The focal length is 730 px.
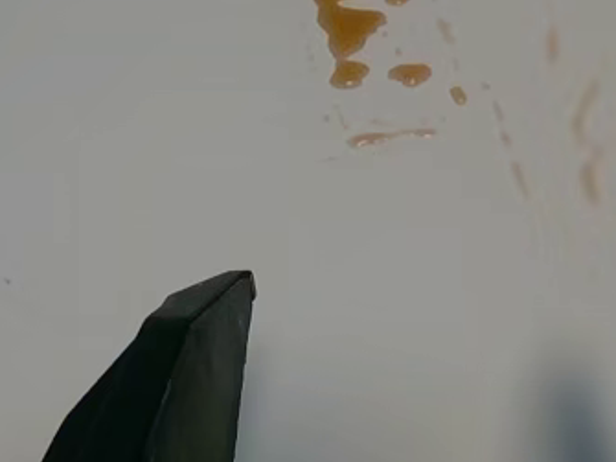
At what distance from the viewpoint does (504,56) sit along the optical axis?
0.816 feet

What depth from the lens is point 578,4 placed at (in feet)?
0.862

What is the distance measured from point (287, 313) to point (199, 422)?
0.093 m

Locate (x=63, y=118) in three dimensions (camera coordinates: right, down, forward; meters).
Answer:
(-0.077, -0.036, 0.246)

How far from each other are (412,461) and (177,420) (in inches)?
3.48

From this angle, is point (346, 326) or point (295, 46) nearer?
point (346, 326)

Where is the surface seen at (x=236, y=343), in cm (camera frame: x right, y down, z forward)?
(-1.1, 1.8, 11.9)

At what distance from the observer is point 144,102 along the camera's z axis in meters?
0.249

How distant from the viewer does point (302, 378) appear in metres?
0.180

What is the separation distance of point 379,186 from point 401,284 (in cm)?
3.6

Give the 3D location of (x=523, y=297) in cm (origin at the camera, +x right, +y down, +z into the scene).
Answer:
(5.7, 1.8, 18.8)

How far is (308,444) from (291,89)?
12.5cm

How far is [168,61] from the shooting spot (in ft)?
0.858

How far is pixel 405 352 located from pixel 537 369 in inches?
1.32

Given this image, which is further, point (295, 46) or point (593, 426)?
point (295, 46)

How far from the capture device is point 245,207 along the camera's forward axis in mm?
217

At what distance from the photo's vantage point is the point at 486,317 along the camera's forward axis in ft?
0.609

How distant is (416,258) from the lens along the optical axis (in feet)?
0.654

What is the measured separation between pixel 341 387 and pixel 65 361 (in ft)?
0.229

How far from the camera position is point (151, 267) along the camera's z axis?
0.205m
